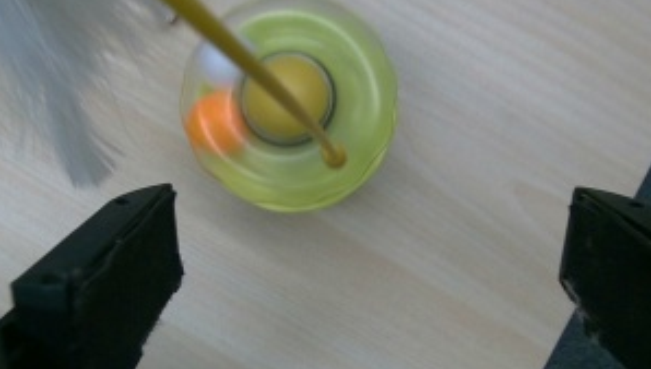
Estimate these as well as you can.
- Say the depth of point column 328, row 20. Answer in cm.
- The camera is 18.8 cm from point column 328, row 20.
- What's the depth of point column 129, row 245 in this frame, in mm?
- Close to 78 mm.
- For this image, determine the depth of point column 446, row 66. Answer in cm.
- Somewhere near 24.3 cm.
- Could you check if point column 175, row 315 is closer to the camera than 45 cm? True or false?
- True
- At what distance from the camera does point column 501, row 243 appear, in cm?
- It's about 23.8 cm away.
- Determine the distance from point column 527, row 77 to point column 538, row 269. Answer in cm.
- About 9.9 cm apart.
